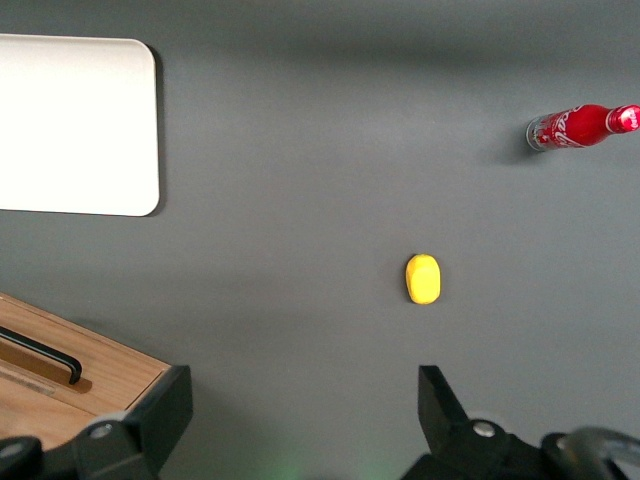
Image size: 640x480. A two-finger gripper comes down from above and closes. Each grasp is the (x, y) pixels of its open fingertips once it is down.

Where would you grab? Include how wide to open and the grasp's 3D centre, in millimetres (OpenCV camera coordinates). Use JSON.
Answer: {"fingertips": [[398, 276], [442, 275]], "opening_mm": 71, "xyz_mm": [152, 57, 614]}

